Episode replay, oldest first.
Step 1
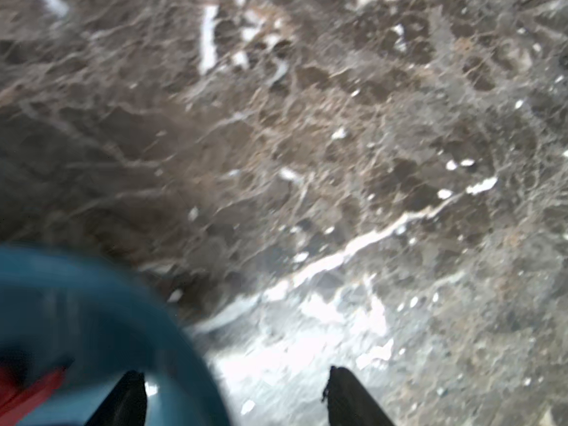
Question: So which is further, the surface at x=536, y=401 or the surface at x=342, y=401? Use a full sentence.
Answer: Comparing the surface at x=536, y=401 with the surface at x=342, y=401, the object at greater depth is the surface at x=536, y=401.

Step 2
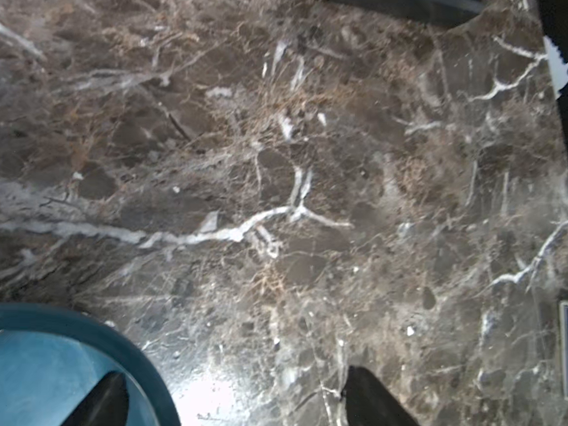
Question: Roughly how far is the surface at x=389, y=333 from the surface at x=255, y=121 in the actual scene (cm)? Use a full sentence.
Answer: A straight line from the surface at x=389, y=333 to the surface at x=255, y=121 would be 16.7 cm long.

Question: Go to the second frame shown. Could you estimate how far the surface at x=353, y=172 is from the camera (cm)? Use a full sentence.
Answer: The surface at x=353, y=172 appears at a camera distance of 23.8 cm.

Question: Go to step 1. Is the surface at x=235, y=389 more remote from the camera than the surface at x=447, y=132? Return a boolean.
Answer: false

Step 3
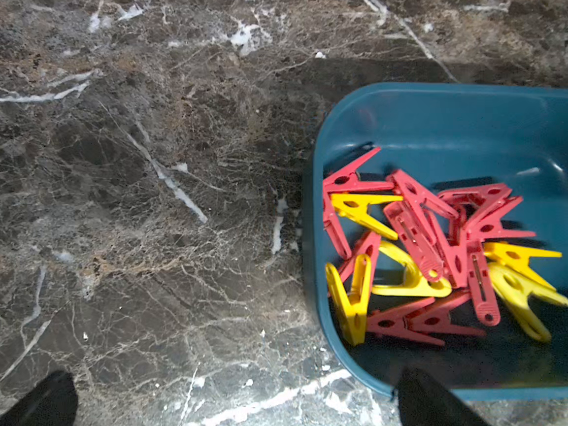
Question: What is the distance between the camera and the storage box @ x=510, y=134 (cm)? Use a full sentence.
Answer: The distance from the camera to the storage box @ x=510, y=134 is 28.4 cm.

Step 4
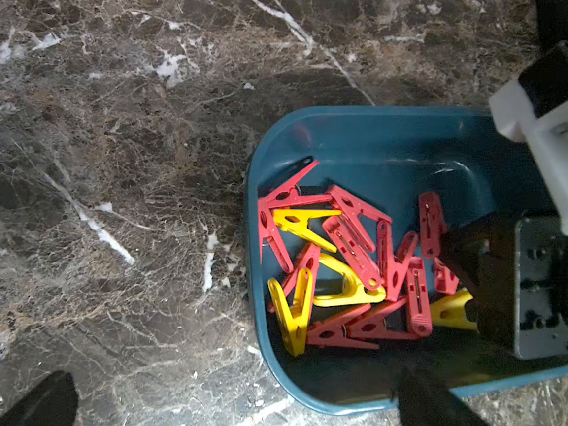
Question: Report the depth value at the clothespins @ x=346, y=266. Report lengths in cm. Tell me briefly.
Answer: The clothespins @ x=346, y=266 sit 25.7 cm from the camera.

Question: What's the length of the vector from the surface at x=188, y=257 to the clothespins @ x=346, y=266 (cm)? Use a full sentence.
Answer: Going straight from the surface at x=188, y=257 to the clothespins @ x=346, y=266 covers 11.6 cm.

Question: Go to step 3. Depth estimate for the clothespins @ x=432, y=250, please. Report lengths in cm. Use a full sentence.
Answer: Seen from the camera, the clothespins @ x=432, y=250 lie at a depth of 25.8 cm.

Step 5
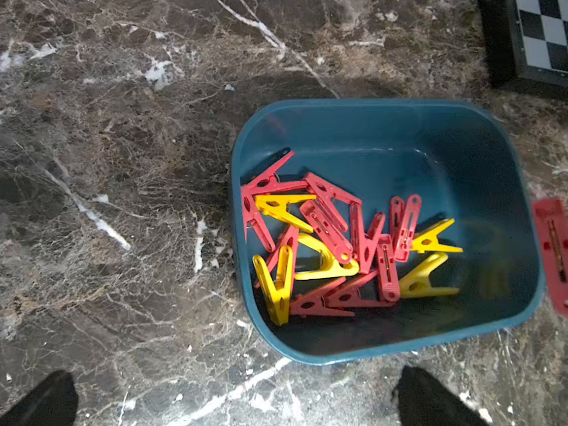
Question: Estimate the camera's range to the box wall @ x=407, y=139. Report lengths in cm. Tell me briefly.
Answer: The box wall @ x=407, y=139 is at a depth of 33.1 cm.

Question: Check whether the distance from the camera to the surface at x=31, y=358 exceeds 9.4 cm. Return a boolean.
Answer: true

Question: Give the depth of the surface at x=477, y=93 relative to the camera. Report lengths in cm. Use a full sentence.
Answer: The picture puts the surface at x=477, y=93 at a depth of 40.3 cm.

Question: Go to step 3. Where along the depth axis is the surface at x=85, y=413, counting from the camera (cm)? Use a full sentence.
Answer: The range from the camera to the surface at x=85, y=413 is 20.2 cm.

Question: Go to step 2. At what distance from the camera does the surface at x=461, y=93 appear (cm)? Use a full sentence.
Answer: The distance from the camera to the surface at x=461, y=93 is 32.3 cm.

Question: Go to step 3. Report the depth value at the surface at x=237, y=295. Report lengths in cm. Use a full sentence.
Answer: The range from the camera to the surface at x=237, y=295 is 23.5 cm.

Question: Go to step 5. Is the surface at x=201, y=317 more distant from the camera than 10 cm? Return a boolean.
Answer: true

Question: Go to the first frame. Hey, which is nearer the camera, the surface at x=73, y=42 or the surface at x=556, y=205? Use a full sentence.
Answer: Comparing the surface at x=73, y=42 and the surface at x=556, y=205, the smaller distance from the camera belongs to the surface at x=73, y=42.

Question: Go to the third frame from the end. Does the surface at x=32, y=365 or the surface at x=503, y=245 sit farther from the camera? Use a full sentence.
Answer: Between the surface at x=503, y=245 and the surface at x=32, y=365, the one that lies farther from the camera is the surface at x=503, y=245.

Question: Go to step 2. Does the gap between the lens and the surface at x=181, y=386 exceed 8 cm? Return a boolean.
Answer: true

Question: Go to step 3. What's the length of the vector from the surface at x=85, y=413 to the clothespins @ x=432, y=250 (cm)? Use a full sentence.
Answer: The segment joining the surface at x=85, y=413 and the clothespins @ x=432, y=250 has a length of 25.7 cm.

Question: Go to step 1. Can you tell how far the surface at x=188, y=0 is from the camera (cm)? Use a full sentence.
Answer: The surface at x=188, y=0 has a depth from the camera of 12.2 cm.

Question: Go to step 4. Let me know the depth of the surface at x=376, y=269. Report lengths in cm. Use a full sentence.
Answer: In camera coordinates, the surface at x=376, y=269 has a depth of 27.0 cm.

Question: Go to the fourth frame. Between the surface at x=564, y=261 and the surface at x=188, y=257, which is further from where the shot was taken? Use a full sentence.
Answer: Of the surface at x=188, y=257 and the surface at x=564, y=261, the one farther from the camera is the surface at x=188, y=257.

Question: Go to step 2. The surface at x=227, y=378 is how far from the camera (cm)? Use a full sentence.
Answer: The distance from the camera to the surface at x=227, y=378 is 17.6 cm.

